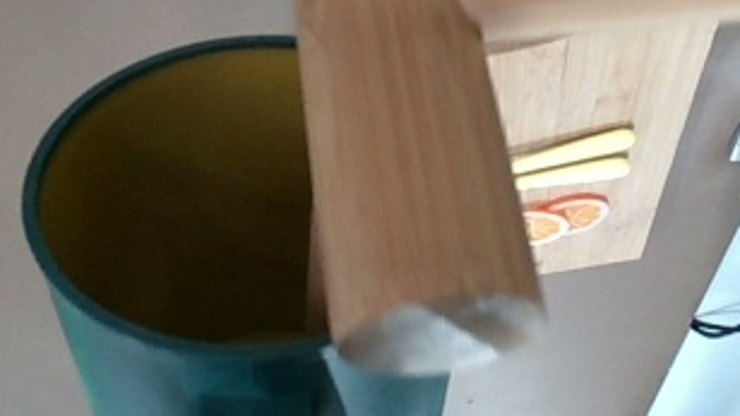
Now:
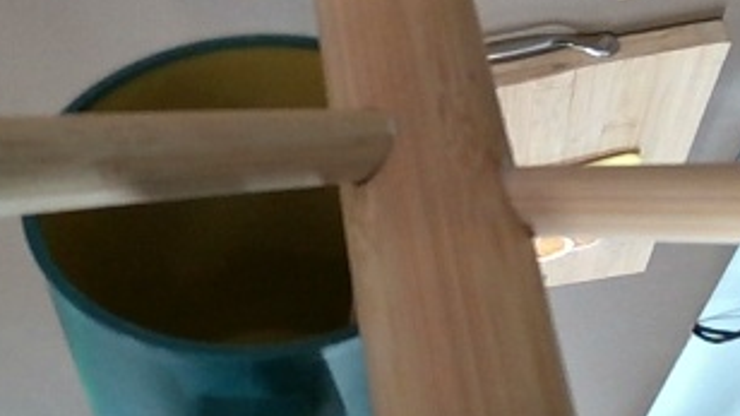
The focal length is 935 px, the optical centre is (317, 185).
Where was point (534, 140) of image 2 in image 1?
[526, 114]
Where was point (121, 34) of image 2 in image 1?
out of view
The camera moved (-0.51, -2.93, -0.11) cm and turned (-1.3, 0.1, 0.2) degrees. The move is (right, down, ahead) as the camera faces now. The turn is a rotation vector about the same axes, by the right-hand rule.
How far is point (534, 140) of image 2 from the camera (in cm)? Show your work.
Match in image 1: (526, 114)
Lens distortion: small
Without the rotation = (526, 114) rotated by (1.3, -0.1, -0.2) degrees = (524, 92)
Disparity in y = 92 − 140 = -48 px
Pixels from centre = 92 − 185 = -93 px
Depth = (focal length × move down − pixels from centre × move ahead) ÷ disparity = (935 × (-2.93) − (-93) × (-0.11)) ÷ (-48) = (-2739.55 − 10.23) ÷ (-48) = -2749.78 ÷ (-48) = 57.3 cm
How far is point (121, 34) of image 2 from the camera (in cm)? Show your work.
Match in image 1: out of view, so can't triangulate
Estimated depth ≈ 46.5 cm
